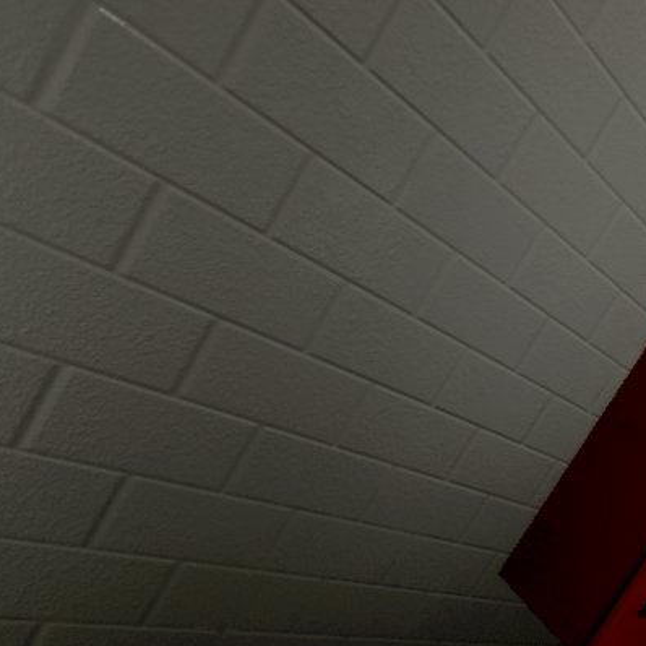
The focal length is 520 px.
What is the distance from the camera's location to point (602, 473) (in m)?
1.59

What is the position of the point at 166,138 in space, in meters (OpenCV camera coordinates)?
(-0.24, -0.28, 0.76)

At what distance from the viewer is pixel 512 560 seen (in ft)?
5.60

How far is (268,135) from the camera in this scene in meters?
0.83

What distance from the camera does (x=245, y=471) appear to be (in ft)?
3.59

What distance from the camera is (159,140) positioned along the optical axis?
75cm

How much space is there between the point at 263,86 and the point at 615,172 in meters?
0.92

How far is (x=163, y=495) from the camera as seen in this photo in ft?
3.36

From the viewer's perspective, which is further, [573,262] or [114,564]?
[573,262]

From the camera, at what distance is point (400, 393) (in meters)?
1.21

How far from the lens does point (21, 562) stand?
941mm

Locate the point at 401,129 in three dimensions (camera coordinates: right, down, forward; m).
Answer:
(0.14, -0.36, 0.93)

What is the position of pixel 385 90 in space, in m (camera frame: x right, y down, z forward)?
(0.11, -0.41, 0.89)

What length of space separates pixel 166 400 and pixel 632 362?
4.52 ft

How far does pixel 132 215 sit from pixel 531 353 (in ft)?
3.43

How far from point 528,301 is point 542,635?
1.44 m

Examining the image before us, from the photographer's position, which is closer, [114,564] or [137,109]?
[137,109]

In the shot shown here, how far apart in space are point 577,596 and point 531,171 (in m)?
1.18

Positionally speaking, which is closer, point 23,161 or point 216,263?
point 23,161

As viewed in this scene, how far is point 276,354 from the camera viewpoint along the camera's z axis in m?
1.01

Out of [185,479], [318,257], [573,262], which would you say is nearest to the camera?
[318,257]

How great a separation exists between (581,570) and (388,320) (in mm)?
1007

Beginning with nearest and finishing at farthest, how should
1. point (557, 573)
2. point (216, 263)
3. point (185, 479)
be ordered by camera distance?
1. point (216, 263)
2. point (185, 479)
3. point (557, 573)
